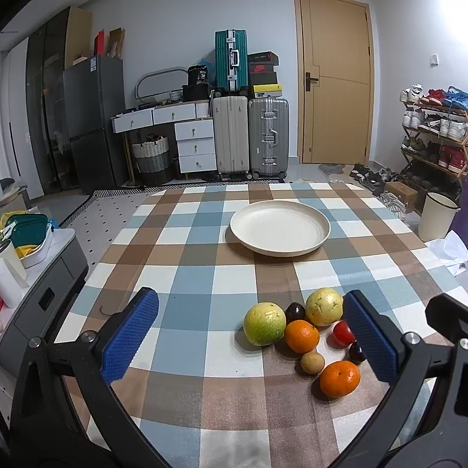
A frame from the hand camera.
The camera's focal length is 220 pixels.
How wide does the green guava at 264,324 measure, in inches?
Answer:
Around 2.0 in.
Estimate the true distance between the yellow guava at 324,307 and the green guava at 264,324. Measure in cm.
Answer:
Around 7.7 cm.
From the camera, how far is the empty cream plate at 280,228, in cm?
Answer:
Around 49.5 cm.
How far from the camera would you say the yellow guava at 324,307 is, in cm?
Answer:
Around 25.1 cm.
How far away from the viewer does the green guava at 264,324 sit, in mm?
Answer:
Around 236 mm.
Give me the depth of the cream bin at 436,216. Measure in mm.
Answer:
Around 1132 mm.
